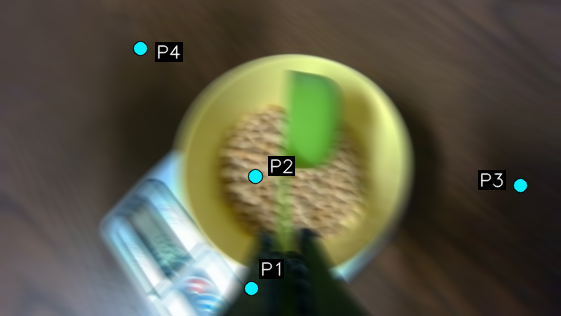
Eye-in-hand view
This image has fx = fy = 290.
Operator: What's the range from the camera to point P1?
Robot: 2.6 inches
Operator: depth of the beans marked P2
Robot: 7.0 inches
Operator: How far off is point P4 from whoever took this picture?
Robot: 11.5 inches
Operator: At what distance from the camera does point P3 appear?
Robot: 8.0 inches
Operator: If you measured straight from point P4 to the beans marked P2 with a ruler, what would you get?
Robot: 8.3 inches
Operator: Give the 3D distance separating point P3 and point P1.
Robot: 9.0 inches
